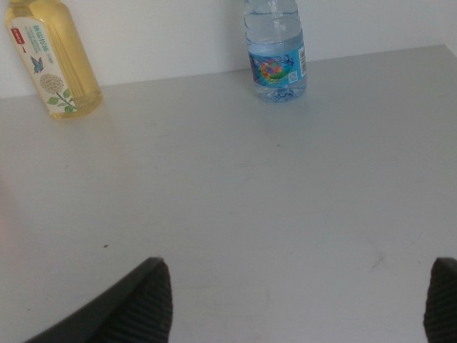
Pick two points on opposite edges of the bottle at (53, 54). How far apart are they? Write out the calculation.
Actual span ≈ 7.0 cm
Edges: (26, 66), (81, 43)
Span in pixels = sqrt((81 - 26)^2 + (66 - 43)^2) = 60 px
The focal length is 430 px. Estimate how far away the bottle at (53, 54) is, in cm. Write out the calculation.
Distance from the camera = focal length * actual span / span in pixels = 430 * 7.0 / 60 = 50.2 cm
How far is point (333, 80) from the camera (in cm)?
55.3
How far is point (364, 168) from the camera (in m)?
0.392
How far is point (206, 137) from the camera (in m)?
0.473
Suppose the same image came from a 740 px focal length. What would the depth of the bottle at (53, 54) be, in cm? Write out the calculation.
Distance from the camera = focal length * actual span / span in pixels = 740 * 7.0 / 60 = 86.3 cm
